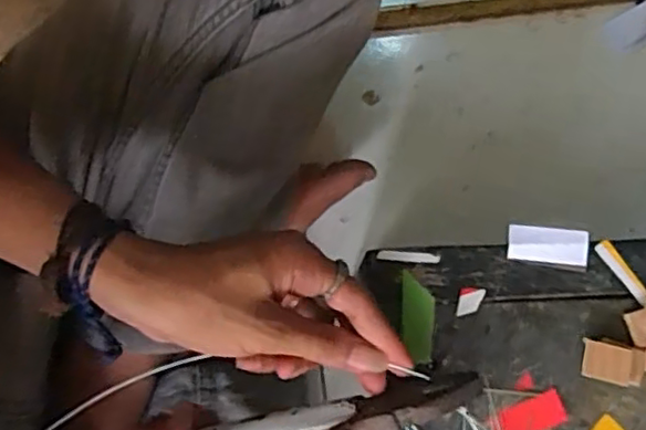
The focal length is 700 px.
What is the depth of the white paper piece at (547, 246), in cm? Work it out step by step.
Edge pixels: (507, 242), (589, 250)
Actual size ≈ 4.8 cm
Size in the image = √((589 − 507)² + (250 − 242)²) = 82 px
Depth = focal length × actual size ÷ size in the image = 700 × 4.8 ÷ 82 = 41.0 cm
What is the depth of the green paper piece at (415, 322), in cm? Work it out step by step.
Edge pixels: (418, 280), (415, 364)
Actual size ≈ 4.9 cm
Size in the image = √((418 − 415)² + (364 − 280)²) = 84 px
Depth = focal length × actual size ÷ size in the image = 700 × 4.9 ÷ 84 = 40.8 cm
